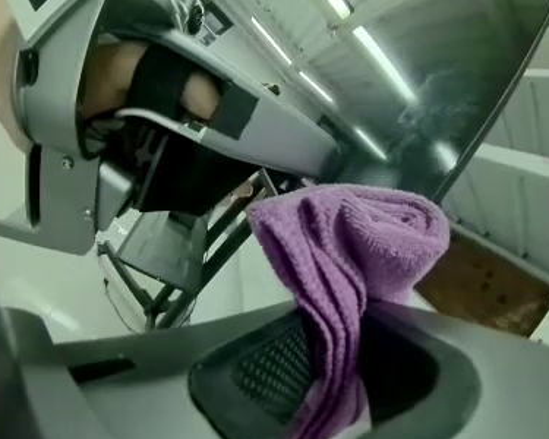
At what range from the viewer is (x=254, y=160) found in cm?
11.4

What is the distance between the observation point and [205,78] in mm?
90

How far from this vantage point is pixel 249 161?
0.115 m

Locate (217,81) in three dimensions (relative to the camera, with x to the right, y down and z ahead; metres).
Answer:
(-0.028, -0.060, 0.091)

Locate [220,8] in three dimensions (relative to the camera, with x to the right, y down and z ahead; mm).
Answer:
(-1769, -5262, 4396)

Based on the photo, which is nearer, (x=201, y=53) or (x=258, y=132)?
(x=201, y=53)

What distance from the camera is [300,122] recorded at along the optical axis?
108 millimetres

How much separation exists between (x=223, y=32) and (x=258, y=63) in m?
1.305

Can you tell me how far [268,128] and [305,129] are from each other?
2.0cm

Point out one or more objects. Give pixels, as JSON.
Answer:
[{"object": "cloth", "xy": [347, 264]}]

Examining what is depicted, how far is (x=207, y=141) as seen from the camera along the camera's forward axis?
10.3cm

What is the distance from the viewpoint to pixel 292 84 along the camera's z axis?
5.152 metres

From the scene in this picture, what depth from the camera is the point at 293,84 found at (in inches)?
201.61

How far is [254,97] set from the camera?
0.094m

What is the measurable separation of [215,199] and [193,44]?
90 mm
